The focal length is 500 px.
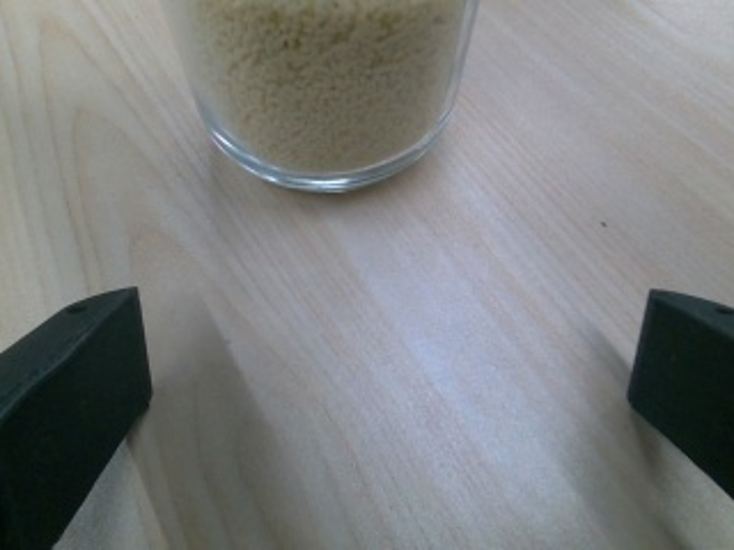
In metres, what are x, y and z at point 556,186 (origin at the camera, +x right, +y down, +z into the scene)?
(0.051, -0.024, 0.138)

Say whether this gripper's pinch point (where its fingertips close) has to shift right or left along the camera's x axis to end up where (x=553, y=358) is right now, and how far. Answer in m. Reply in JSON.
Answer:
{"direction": "right", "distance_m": 0.039}

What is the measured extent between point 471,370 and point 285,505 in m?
0.049

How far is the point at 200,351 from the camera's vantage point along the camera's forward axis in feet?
0.370

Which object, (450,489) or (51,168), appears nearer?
(450,489)

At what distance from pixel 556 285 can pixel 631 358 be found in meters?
0.023

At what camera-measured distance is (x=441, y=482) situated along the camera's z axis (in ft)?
0.334

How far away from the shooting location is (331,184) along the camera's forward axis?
0.417 ft

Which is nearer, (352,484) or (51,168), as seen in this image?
(352,484)

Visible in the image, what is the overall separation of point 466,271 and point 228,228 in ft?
0.203

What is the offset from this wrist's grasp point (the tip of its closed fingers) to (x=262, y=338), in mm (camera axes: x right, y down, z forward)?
(-28, 8, 2)

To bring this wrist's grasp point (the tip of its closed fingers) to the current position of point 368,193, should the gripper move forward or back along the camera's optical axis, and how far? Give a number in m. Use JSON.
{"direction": "forward", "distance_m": 0.022}

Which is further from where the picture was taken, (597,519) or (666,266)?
(666,266)

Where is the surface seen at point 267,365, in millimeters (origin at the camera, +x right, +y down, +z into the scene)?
(-23, 20, 112)

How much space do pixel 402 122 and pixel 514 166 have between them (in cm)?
4.3

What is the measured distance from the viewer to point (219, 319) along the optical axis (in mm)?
117

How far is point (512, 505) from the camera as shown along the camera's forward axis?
10.0 centimetres

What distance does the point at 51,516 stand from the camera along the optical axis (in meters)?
0.062

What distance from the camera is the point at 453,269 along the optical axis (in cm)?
12.5

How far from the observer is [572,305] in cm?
12.1

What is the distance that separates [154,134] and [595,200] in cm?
12.5

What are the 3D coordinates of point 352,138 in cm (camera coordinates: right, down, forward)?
(-0.4, -3.1, 11.4)

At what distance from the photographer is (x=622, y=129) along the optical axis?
0.149 meters

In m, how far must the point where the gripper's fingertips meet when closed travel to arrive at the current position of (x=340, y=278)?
0.015

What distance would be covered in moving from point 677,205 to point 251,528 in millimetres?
132
